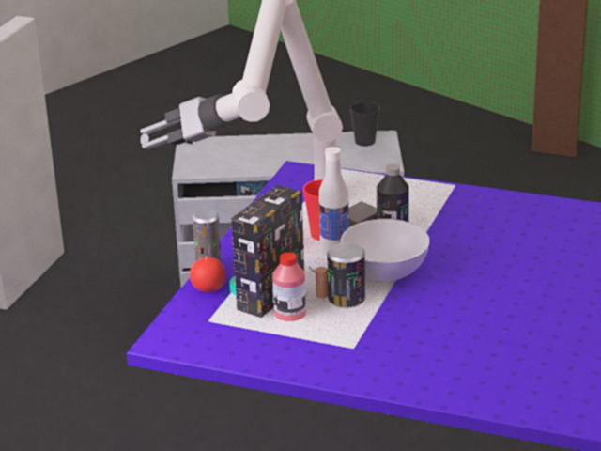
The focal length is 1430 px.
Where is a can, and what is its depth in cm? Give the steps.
Location: (346, 275)
Opposite edges: (346, 242), (346, 307)
Apparent size = 307 - 242 = 65 px
Physical size ≈ 12.6 cm
Distance = focal length × physical size / apparent size = 1430 × 12.6 / 65 = 277.2 cm
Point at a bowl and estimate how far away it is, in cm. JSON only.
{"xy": [389, 247], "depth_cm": 295.3}
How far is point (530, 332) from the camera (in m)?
2.70
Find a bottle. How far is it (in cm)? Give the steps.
Location: (392, 195)
Opposite edges: (392, 163), (392, 219)
Apparent size = 219 - 163 = 56 px
Physical size ≈ 11.6 cm
Distance = focal length × physical size / apparent size = 1430 × 11.6 / 56 = 296.2 cm
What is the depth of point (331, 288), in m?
2.78
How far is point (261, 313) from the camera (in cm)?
276.0
